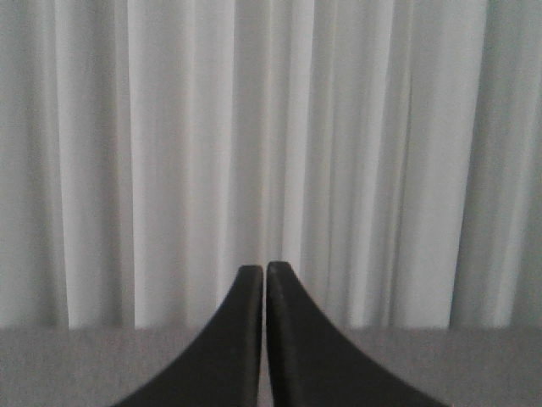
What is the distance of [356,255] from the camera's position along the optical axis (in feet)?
2.489

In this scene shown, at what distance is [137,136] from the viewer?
698mm

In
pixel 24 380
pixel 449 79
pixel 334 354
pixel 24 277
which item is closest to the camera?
pixel 334 354

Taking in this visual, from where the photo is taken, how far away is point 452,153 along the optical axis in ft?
2.353

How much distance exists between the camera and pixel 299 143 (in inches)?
27.82

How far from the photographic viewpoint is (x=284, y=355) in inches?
3.02

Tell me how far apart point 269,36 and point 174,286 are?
0.475m

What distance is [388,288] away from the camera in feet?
2.674

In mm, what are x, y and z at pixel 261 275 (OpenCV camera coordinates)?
(0, 23, 109)

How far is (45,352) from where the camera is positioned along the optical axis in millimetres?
686

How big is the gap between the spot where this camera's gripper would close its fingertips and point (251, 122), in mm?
598

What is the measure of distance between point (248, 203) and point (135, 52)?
0.308 meters

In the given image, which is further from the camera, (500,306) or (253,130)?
(500,306)

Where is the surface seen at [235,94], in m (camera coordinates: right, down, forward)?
(-0.040, -0.148, 0.678)

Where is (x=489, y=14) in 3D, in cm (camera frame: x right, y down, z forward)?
(37.2, -28.0, 69.1)

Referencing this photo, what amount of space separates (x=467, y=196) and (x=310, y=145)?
306 mm

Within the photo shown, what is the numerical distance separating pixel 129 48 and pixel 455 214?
60.9cm

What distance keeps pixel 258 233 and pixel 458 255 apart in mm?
374

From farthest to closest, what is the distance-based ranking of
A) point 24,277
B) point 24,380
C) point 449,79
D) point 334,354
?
1. point 24,277
2. point 449,79
3. point 24,380
4. point 334,354

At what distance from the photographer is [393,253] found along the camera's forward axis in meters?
0.803

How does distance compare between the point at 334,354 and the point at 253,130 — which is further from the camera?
the point at 253,130

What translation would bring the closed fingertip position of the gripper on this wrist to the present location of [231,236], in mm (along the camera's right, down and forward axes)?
(-51, 59, 621)

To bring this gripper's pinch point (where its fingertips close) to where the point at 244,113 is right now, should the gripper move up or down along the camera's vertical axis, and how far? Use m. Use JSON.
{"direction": "up", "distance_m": 0.151}

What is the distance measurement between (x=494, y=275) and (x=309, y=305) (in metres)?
0.819

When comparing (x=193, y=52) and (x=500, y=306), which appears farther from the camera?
(x=500, y=306)

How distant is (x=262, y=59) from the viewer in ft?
2.242

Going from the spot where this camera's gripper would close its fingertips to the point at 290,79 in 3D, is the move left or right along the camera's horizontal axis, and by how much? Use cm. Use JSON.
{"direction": "right", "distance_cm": 4.9}
